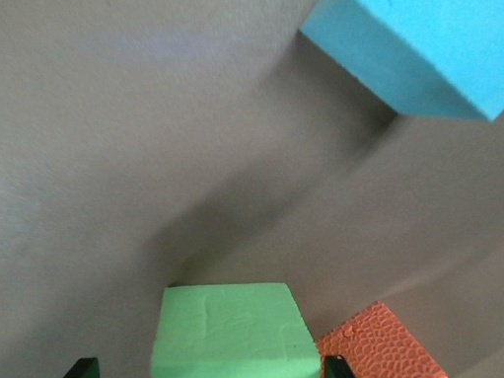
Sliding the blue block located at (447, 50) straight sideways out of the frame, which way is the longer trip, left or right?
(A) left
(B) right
(A)
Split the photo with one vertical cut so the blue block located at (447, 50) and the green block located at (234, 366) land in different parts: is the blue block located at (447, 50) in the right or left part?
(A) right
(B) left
(A)
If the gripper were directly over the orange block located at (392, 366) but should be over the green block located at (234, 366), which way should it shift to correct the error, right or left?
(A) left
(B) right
(A)
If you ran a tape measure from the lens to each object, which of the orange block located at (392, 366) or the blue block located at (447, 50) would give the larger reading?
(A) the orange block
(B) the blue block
(A)
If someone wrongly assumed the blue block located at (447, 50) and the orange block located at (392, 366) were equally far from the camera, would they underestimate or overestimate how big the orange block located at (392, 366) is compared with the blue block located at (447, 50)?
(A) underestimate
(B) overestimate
(A)
